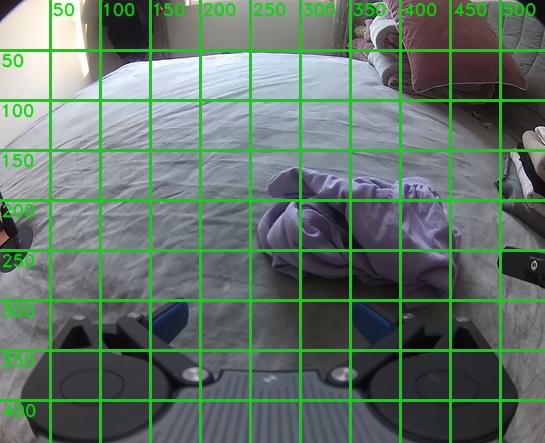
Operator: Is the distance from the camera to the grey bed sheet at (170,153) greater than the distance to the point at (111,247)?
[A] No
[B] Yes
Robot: B
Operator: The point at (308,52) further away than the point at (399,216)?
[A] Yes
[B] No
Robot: A
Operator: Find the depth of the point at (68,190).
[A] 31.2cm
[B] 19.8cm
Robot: A
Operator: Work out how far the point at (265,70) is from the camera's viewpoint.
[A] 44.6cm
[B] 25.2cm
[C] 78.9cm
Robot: C
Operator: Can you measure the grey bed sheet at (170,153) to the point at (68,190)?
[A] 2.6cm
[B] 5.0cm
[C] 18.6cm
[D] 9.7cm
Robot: C
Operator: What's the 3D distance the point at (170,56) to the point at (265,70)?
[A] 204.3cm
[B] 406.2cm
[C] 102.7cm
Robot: A
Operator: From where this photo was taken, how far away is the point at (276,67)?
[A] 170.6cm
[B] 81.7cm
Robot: B
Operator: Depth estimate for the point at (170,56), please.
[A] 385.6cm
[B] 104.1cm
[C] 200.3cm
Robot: C
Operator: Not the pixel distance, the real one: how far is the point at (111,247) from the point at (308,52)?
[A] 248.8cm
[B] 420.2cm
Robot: A
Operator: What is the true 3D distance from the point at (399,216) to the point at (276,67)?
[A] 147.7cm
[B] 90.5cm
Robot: B
